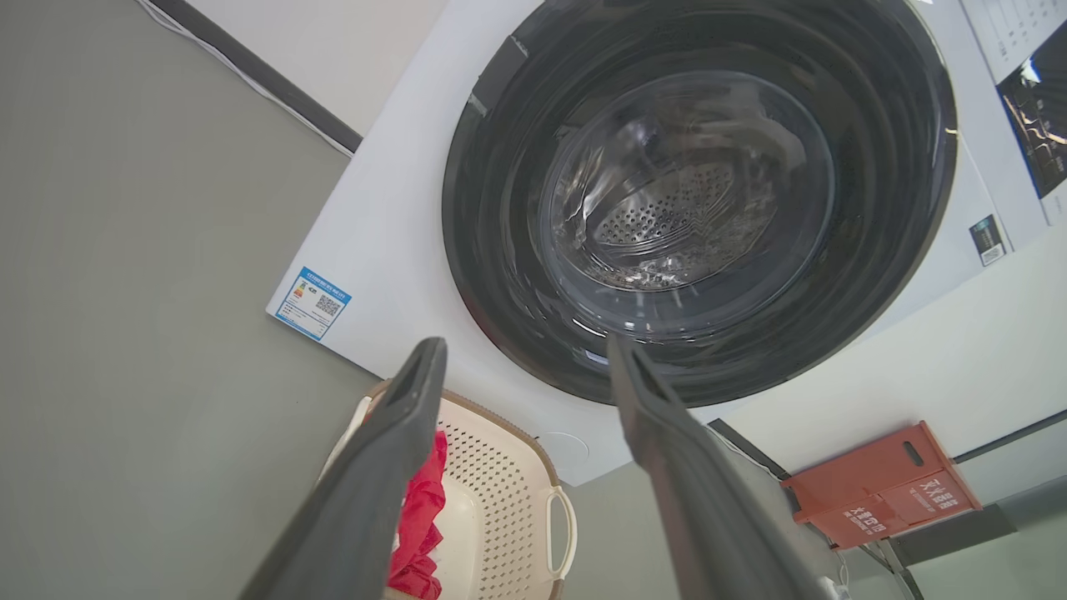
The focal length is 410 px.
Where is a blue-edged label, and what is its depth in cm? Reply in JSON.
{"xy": [317, 301], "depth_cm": 53.6}
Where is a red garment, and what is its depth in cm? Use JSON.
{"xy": [423, 542], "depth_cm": 46.0}
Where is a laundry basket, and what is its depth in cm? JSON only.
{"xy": [490, 557], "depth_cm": 54.3}
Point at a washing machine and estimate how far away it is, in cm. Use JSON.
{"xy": [709, 177], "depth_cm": 43.7}
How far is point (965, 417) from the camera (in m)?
1.227
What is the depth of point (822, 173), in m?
0.388
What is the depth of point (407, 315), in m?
0.533
